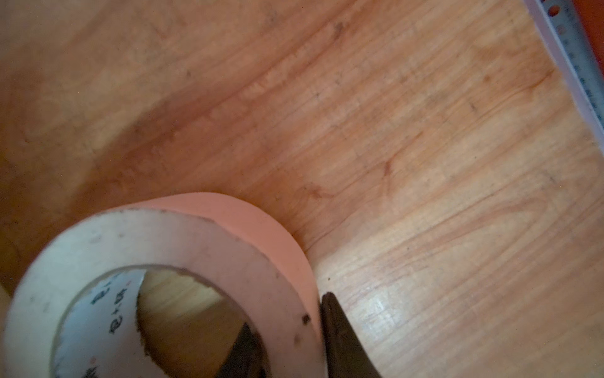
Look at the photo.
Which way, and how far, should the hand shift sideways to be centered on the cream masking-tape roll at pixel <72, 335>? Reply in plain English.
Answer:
About 0.082m to the left.
